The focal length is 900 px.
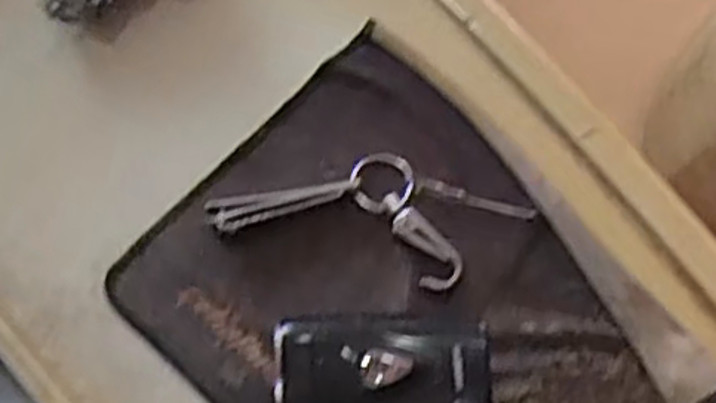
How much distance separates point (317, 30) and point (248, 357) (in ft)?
0.56

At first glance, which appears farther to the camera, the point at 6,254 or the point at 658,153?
the point at 658,153

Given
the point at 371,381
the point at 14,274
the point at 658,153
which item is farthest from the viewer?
the point at 658,153

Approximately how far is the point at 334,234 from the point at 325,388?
76 mm

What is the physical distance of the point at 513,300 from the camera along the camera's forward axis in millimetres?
415

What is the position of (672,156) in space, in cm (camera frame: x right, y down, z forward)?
(33.3, -4.8, 96.2)

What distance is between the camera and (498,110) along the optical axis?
44.3 cm

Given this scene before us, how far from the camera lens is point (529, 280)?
416 mm

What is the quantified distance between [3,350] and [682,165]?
75.4 centimetres

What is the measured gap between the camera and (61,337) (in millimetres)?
412

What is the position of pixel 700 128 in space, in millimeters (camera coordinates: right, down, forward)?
(346, -74, 919)

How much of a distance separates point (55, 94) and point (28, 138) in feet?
0.09

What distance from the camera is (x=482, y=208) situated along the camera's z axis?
425 mm

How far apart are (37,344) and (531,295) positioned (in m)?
0.23

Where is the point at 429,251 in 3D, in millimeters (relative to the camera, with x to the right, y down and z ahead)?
(33, 23, 414)

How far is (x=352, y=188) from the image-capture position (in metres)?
0.42

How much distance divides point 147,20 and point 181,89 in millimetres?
39

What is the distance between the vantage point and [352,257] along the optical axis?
42.3 centimetres

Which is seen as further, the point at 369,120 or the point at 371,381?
the point at 369,120

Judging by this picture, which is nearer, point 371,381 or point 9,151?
point 371,381

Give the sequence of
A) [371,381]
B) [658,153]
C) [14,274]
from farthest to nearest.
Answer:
[658,153]
[14,274]
[371,381]

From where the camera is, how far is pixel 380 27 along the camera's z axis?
45.6cm

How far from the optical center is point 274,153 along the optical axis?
44.0cm
